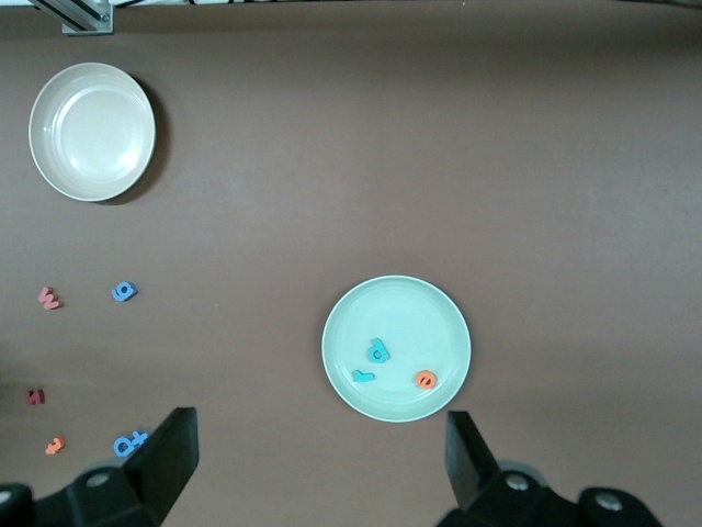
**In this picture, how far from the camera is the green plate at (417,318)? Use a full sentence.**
Judging by eye, the green plate at (417,318) is 582 mm from the camera.

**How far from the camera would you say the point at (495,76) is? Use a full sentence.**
Measured from the camera, the point at (495,76) is 564 mm away.

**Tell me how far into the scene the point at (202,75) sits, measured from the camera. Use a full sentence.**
Judging by eye, the point at (202,75) is 617 mm from the camera.

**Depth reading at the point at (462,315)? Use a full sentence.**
The distance from the camera to the point at (462,315) is 579 mm.

